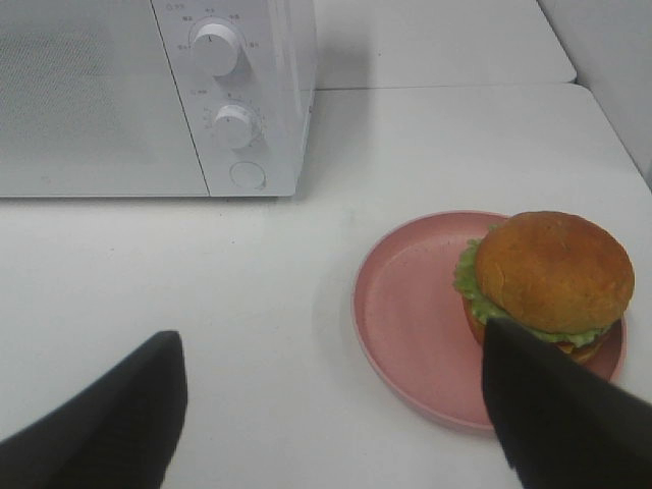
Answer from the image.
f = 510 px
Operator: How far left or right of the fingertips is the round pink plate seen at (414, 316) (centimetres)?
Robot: 7.5 right
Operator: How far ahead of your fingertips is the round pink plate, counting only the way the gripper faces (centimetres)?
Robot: 27.7
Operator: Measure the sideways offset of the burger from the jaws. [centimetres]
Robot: 14.8 right
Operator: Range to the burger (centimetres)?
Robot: 33.4
